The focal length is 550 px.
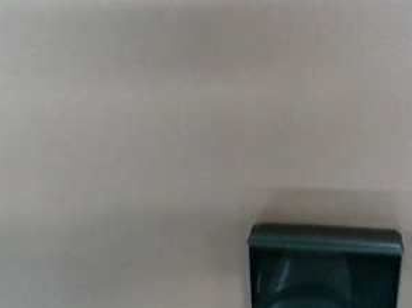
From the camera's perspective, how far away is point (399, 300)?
0.831 feet

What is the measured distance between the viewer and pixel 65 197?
0.916 feet

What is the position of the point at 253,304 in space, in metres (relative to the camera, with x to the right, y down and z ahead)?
(0.023, 0.073, 0.259)

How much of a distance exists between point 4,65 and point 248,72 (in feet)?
0.369

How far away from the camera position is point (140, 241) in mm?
278

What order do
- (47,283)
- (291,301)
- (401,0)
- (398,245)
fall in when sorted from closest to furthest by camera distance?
(401,0) < (398,245) < (291,301) < (47,283)

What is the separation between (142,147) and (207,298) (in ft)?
0.283

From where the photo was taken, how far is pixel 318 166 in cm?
24.1

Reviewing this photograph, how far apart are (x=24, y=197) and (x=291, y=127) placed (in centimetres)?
14.1

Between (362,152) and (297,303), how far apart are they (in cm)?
7.8

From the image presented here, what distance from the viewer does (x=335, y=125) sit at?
0.765 feet

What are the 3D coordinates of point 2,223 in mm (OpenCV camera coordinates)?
(-105, 36, 294)

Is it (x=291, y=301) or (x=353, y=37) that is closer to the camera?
(x=353, y=37)

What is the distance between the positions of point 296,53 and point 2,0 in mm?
130

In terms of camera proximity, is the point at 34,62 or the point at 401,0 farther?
the point at 34,62

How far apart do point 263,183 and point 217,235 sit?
0.037 meters

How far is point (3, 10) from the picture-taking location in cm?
25.4

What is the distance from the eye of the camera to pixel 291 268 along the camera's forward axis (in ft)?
0.806

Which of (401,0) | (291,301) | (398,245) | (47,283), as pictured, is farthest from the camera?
(47,283)

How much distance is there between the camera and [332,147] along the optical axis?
0.237 m

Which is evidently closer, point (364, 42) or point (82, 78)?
point (364, 42)

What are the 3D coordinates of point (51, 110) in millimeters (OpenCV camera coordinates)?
(-71, -20, 264)

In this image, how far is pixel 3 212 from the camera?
11.50 inches
